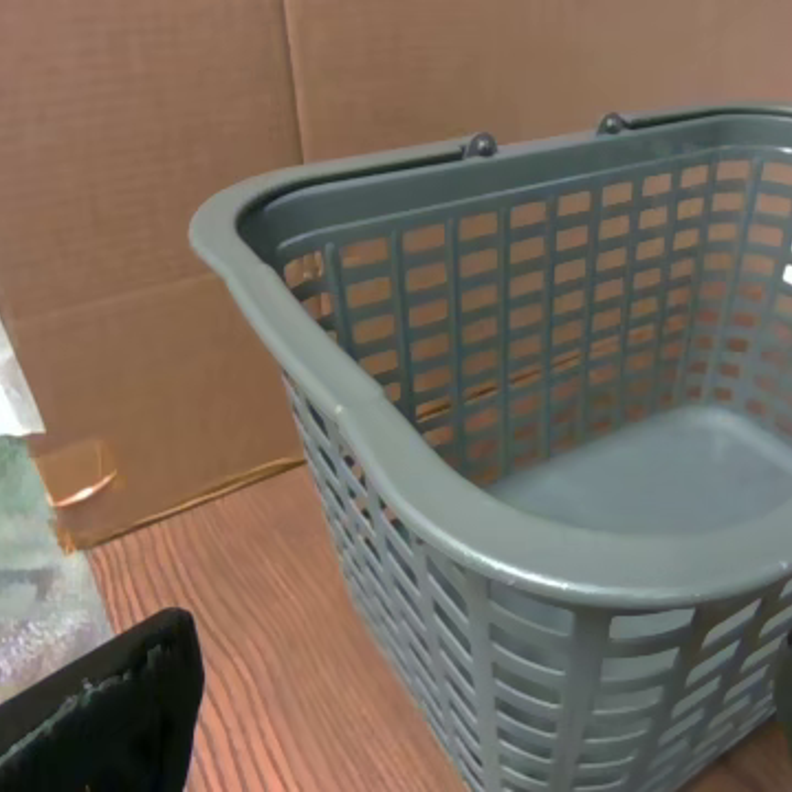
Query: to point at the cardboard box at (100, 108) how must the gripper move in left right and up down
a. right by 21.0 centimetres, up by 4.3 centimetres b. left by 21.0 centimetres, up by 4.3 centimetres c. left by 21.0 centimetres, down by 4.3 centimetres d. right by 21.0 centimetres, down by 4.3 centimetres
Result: b
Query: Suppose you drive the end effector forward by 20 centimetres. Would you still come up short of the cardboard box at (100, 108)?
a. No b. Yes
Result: b
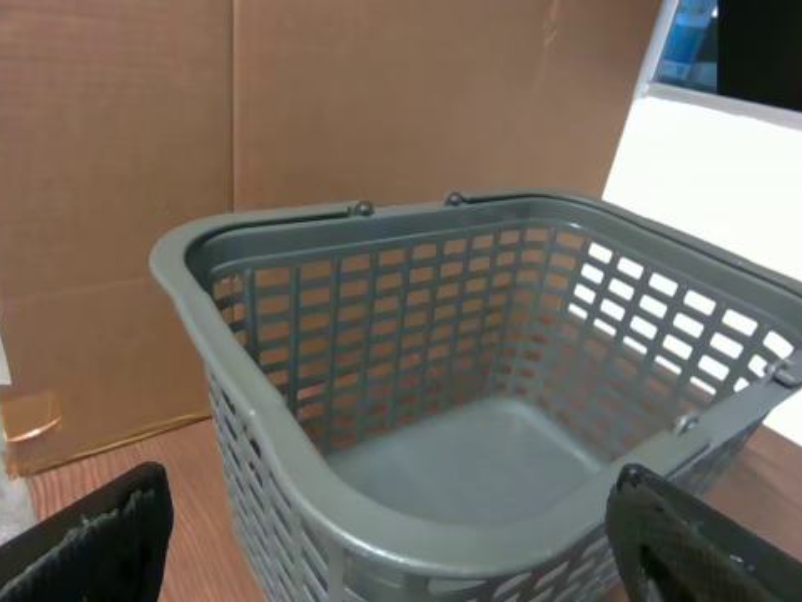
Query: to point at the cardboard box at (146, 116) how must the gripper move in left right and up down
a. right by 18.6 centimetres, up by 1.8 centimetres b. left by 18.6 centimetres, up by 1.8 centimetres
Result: b
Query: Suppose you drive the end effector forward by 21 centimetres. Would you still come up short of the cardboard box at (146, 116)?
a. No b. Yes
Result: b
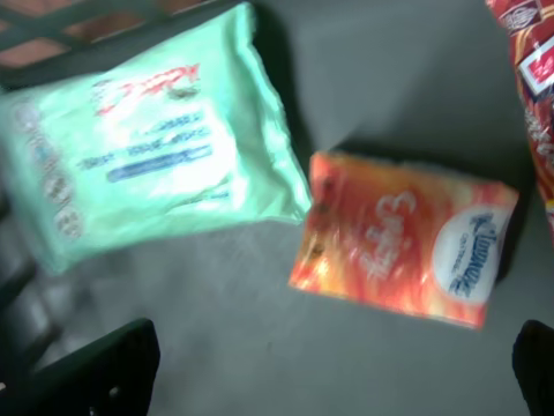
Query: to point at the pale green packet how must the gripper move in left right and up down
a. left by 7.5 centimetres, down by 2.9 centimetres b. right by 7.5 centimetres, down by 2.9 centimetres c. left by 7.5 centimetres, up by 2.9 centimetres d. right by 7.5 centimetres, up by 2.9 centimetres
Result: c
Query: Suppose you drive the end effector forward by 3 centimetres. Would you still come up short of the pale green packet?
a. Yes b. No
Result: a
